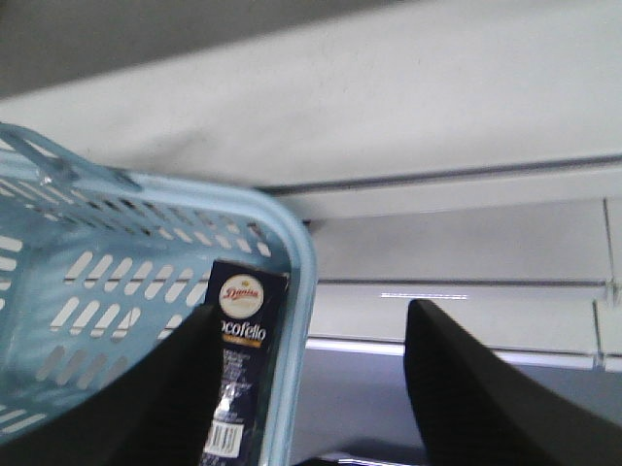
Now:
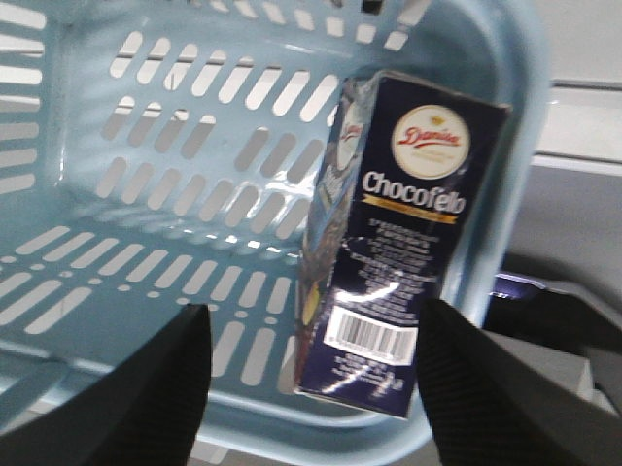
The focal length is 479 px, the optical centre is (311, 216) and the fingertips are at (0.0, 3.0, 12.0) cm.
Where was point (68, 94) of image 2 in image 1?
[28, 297]
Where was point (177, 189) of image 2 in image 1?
[103, 370]
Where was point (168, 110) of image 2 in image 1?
[104, 306]
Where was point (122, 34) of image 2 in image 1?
[78, 253]
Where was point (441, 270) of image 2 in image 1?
[256, 379]
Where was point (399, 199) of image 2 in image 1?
[224, 331]
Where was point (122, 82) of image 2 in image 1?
[72, 287]
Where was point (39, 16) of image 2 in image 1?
[17, 243]
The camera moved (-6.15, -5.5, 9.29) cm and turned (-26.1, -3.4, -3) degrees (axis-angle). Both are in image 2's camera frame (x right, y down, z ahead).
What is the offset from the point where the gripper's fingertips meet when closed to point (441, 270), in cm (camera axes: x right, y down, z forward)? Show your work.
In image 1: (256, 379)
Lens distortion: small
Without the rotation = (256, 379) rotated by (26.1, 3.4, 3) degrees = (285, 152)
Shift in x = 285 - 441 = -156 px
Pixels from centre = 285 - 311 = -26 px
Depth = (focal length · move right - pixels from centre · move ahead) / shift = (479 · (-6.15) - (-26) · 9.29) / (-156) = (-2945.85 - (-241.54)) / (-156) = -2704.31 / (-156) = 17.3 cm
Right of the camera = (x - centre x) · depth / focal length = (441 - 311) · 17.3 / 479 = 4.7 cm
Down from the camera = (y - centre y) · depth / focal length = (270 - 216) · 17.3 / 479 = 2.0 cm
From the fingertips = (right, down, depth) - fingertips = (4.7, 2.0, 17.3) - (0.0, 3.0, 12.0) = (4.7, -1.0, 5.3) cm
Between the fingers? no
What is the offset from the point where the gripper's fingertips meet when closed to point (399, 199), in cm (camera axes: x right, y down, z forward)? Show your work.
In image 1: (224, 331)
Lens distortion: small
Without the rotation = (224, 331) rotated by (26.1, 3.4, 3) degrees = (254, 105)
Shift in x = 254 - 399 = -145 px
Pixels from centre = 254 - 311 = -57 px
Depth = (focal length · move right - pixels from centre · move ahead) / shift = (479 · (-6.15) - (-57) · 9.29) / (-145) = (-2945.85 - (-529.53)) / (-145) = -2416.32 / (-145) = 16.7 cm
Right of the camera = (x - centre x) · depth / focal length = (399 - 311) · 16.7 / 479 = 3.1 cm
Down from the camera = (y - centre y) · depth / focal length = (199 - 216) · 16.7 / 479 = -0.6 cm
From the fingertips = (right, down, depth) - fingertips = (3.1, -0.6, 16.7) - (0.0, 3.0, 12.0) = (3.1, -3.6, 4.7) cm
Between the fingers? no
